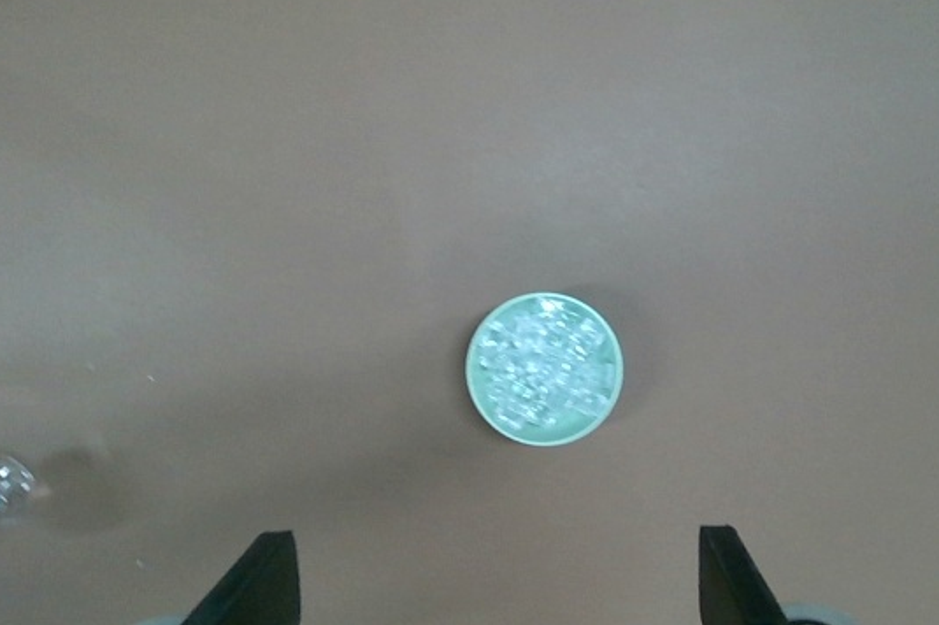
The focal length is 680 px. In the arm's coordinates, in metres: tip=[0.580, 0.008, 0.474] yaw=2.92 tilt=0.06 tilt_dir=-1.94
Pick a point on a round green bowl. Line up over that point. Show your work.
Round green bowl: at (573, 425)
Spot straight below the gripper: (523, 334)
Gap right in the image ≈ 0.043 m
Gap up in the image ≈ -0.082 m
Image right, in the arm's axes = (cos(yaw), sin(yaw)) = (cos(2.92), sin(2.92)) = (-0.976, 0.220)
Image up, in the arm's axes = (-sin(yaw), cos(yaw)) = (-0.220, -0.976)
Move = gap right × image right + gap up × image up = 0.043 × (-0.976, 0.220) + (-0.082) × (-0.220, -0.976) = (-0.024, 0.089) m
Goal = tip + move = (0.580, 0.008) + (-0.024, 0.089) = (0.556, 0.097) m
Length of the move = √((-0.024)² + 0.089²) = 0.092 m
Already lined up (within 0.02 m)? 0.092 ≥ 0.02, so no
